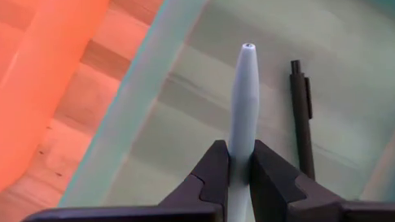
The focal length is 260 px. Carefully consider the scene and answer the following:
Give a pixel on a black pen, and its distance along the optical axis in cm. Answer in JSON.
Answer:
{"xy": [302, 115], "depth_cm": 18.1}

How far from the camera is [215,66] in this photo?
0.612ft

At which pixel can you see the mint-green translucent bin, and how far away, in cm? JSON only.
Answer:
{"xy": [195, 115], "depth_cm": 18.9}

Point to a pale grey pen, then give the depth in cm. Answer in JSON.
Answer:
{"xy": [242, 99], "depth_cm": 8.9}

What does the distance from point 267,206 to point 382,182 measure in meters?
0.167

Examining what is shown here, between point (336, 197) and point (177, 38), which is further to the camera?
point (177, 38)

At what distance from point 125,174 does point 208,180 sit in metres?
0.134

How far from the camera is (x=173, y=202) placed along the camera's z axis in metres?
0.060

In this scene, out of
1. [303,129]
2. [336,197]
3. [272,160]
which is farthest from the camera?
[303,129]

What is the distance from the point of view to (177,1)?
18.4 centimetres

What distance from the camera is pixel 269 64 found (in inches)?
7.32

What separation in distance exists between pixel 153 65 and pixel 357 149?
0.532 feet

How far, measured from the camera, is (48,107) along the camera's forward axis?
0.184m

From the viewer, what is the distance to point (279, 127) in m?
0.189

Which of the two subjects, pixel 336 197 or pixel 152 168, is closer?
pixel 336 197

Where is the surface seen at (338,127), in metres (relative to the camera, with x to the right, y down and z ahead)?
(0.105, 0.012, 0.188)

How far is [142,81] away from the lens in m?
0.188

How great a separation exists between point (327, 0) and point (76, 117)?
198 mm

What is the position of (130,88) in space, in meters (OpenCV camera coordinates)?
(-0.046, -0.015, 0.188)

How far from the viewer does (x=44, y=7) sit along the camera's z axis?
7.28 inches
